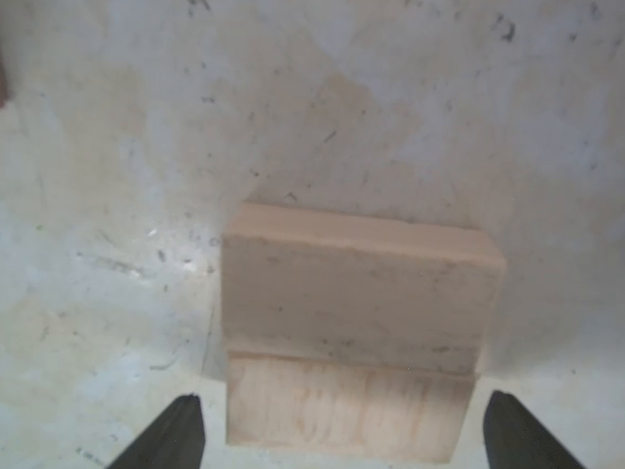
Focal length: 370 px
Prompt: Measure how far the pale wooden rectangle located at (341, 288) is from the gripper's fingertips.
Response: 1.4 in

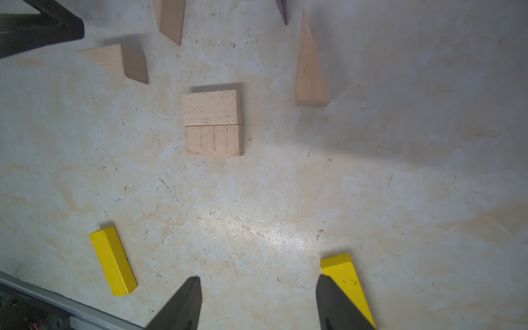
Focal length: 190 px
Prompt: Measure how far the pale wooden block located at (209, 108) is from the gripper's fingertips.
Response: 5.6 in

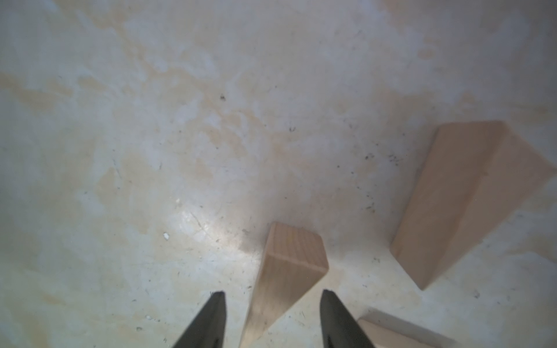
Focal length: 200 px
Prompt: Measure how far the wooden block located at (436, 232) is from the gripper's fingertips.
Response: 2.9 in

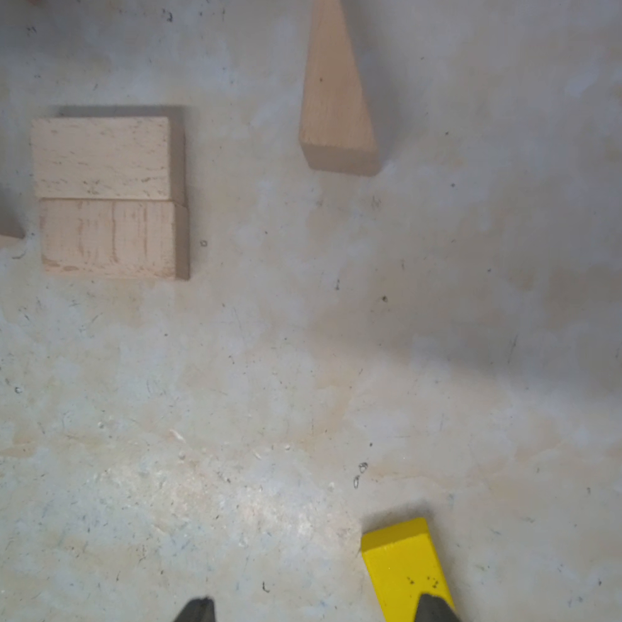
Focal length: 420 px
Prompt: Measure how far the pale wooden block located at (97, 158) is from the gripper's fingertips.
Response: 6.6 in

